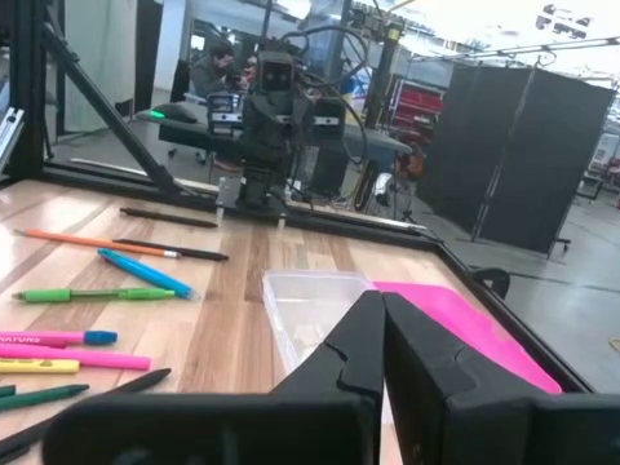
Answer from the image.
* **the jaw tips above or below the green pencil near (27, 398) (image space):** above
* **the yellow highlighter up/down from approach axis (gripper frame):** down: 0.147m
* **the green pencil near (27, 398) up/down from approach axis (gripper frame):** down: 0.146m
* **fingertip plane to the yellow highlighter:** 0.162m
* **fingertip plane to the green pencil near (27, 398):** 0.128m
